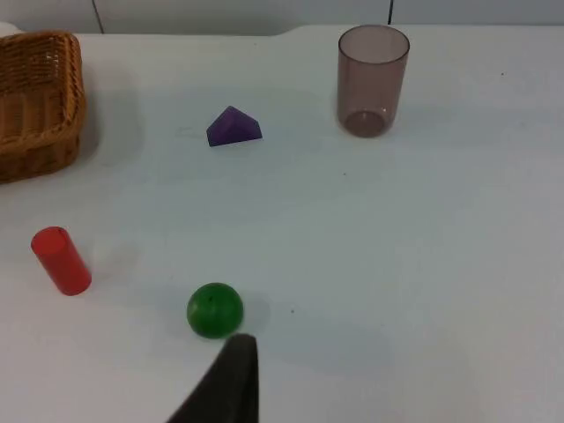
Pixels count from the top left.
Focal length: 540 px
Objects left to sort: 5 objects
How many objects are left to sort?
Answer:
There are 5 objects left to sort.
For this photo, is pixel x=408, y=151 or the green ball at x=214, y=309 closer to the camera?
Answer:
the green ball at x=214, y=309
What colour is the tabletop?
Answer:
White or very pale grey
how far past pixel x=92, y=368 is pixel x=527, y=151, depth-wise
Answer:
around 5.3 inches
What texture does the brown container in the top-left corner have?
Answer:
A woven, wicker-like texture
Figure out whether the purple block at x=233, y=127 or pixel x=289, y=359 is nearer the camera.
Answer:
pixel x=289, y=359
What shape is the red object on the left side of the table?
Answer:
The red object is shaped like a cylinder.
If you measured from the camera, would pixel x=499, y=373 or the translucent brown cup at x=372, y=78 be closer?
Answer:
pixel x=499, y=373
